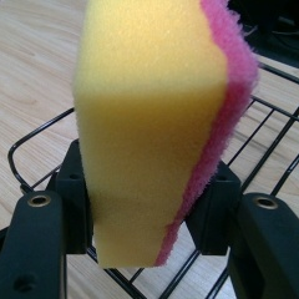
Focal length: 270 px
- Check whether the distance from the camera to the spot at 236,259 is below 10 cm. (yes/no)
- yes
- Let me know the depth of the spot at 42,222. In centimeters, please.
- 6 cm
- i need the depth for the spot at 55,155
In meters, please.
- 0.24 m
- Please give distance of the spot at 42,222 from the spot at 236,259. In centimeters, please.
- 5 cm
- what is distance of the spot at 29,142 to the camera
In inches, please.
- 10 in
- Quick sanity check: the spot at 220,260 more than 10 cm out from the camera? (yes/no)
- yes
